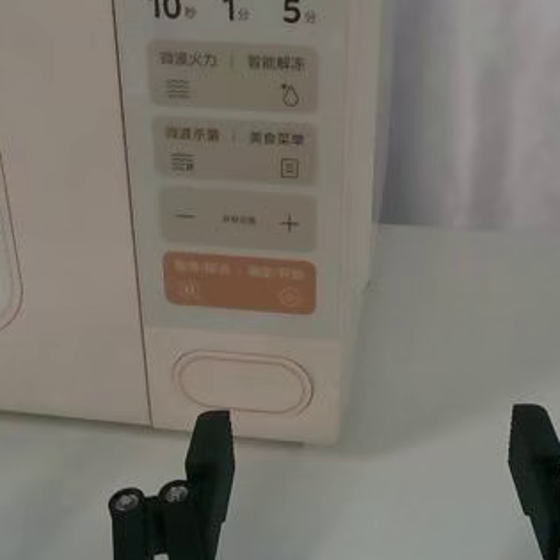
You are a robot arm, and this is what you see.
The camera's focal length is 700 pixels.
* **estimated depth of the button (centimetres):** 28.6
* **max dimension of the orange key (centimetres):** 5.9
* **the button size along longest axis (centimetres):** 5.8
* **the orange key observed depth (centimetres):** 26.8
